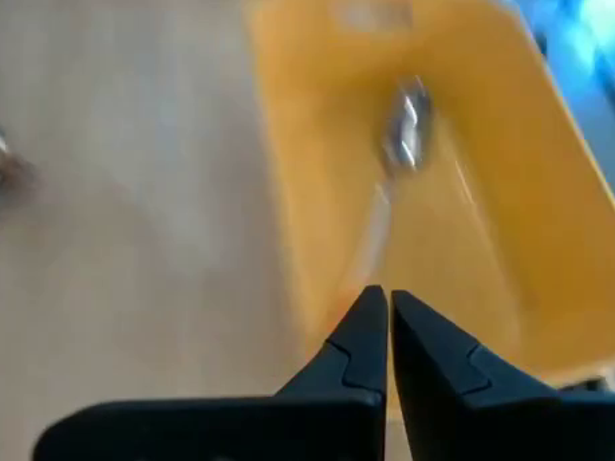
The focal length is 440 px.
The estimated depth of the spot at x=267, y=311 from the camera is 22.2 centimeters.
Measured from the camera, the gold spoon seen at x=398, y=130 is 25.5 centimeters away.
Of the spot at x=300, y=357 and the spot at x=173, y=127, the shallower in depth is the spot at x=300, y=357.
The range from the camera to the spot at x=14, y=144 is 24.7 centimeters.
